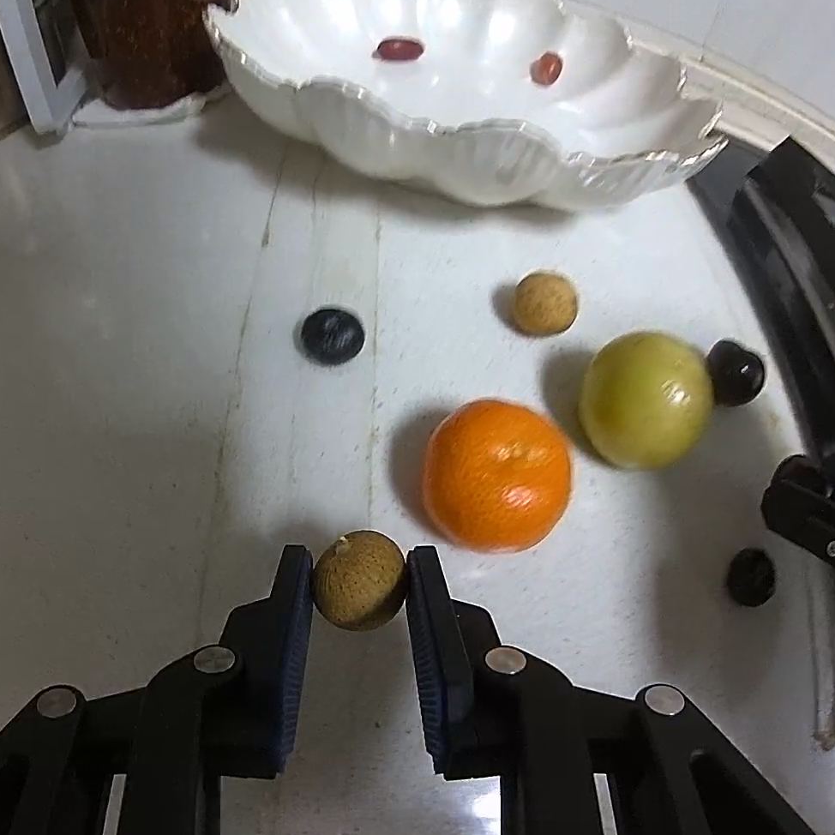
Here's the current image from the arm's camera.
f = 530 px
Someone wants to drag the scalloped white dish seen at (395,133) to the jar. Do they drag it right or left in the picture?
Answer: Left.
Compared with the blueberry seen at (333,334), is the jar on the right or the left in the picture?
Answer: Left.
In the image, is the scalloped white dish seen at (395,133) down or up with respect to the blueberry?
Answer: Up.
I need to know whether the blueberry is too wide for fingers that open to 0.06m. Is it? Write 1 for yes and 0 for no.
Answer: 0
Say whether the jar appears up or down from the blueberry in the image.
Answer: Up.
